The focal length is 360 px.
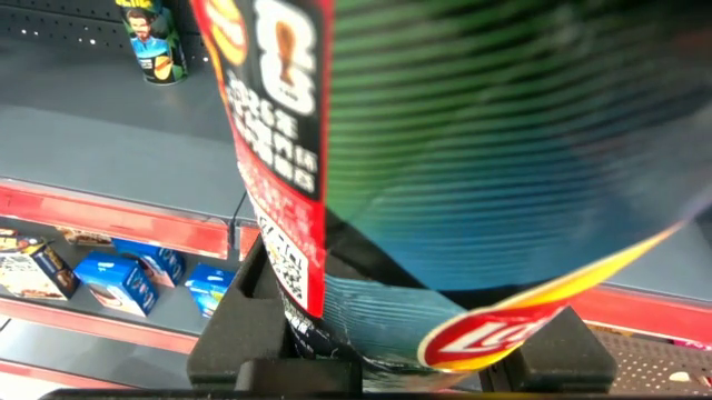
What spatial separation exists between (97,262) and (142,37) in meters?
0.403

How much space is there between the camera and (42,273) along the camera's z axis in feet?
2.150

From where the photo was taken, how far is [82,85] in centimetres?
53.7

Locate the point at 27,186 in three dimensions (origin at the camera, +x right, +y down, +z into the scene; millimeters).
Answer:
(-375, -16, 413)

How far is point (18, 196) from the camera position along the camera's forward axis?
1.362 ft

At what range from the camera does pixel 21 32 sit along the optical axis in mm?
614

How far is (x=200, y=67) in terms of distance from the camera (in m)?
0.551

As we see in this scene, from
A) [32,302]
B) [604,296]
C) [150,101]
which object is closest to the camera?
[604,296]

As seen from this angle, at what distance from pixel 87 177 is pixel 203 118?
15.1cm

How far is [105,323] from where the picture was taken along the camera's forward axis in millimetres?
690

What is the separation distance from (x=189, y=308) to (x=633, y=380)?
69.6cm

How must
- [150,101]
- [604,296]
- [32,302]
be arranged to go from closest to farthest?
[604,296] < [150,101] < [32,302]

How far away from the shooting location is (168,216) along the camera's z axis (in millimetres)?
390

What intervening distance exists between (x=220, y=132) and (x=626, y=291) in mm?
488

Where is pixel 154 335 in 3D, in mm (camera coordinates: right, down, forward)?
(-380, 257, 685)

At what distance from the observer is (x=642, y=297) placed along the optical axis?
354 mm

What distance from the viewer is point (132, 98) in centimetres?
51.6

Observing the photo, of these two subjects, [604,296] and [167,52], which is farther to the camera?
[167,52]

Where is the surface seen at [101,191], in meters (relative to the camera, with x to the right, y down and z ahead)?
(-0.284, -0.009, 0.406)

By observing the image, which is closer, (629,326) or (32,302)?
(629,326)

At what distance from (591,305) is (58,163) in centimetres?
61.8

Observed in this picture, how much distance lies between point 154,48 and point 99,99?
0.108 meters

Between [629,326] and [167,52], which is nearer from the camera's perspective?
[629,326]
